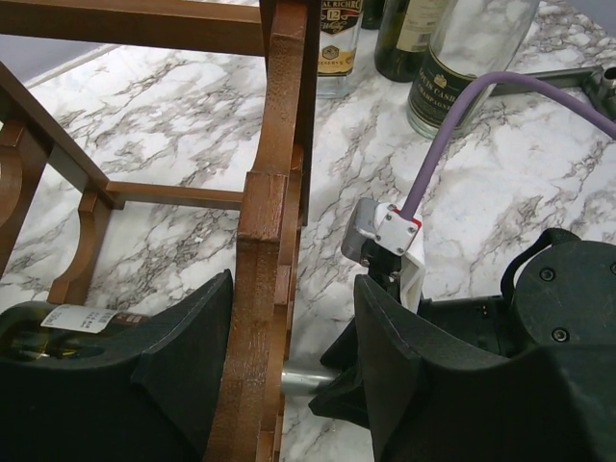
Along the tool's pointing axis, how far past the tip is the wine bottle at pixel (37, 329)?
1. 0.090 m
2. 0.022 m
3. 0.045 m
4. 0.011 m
3.
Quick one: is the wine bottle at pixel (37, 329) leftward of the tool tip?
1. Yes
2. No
1.
